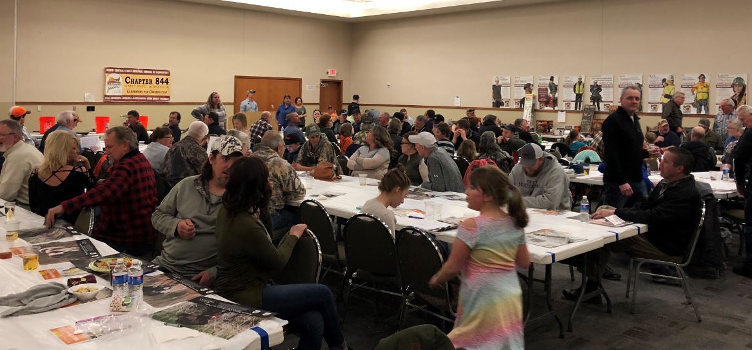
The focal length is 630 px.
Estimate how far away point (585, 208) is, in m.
4.734
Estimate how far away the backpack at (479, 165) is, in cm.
619.9
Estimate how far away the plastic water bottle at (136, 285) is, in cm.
263.7
